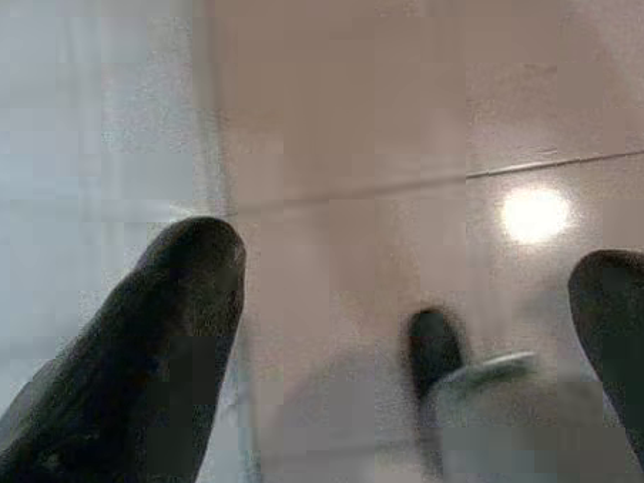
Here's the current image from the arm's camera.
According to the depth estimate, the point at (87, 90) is 16 inches from the camera.
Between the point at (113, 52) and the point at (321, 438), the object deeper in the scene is the point at (321, 438).
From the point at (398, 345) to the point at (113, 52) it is 16 inches.
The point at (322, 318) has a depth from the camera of 26 inches.
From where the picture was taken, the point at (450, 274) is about 25 inches away.
